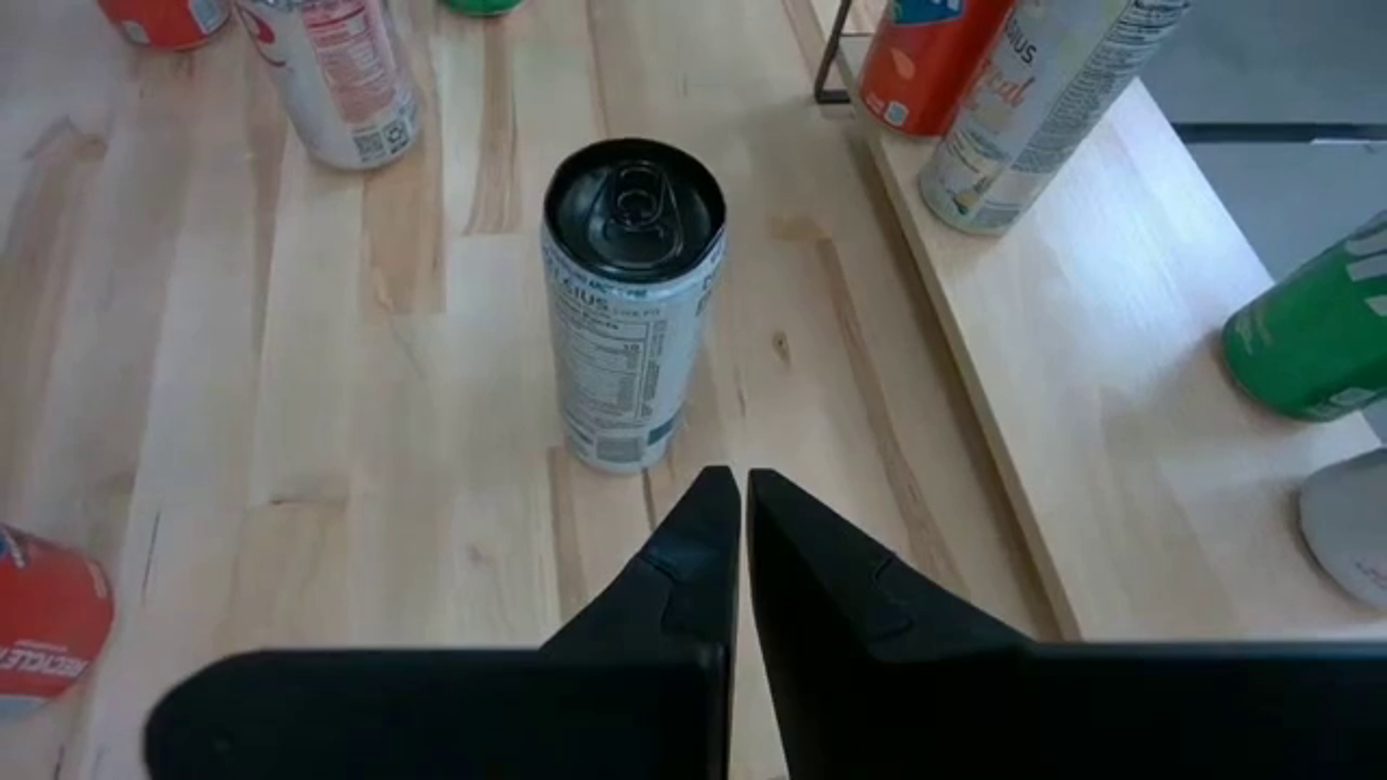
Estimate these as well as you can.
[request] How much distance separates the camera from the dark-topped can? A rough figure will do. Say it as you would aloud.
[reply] twenty-one centimetres
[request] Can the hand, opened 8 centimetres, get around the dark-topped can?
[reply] yes
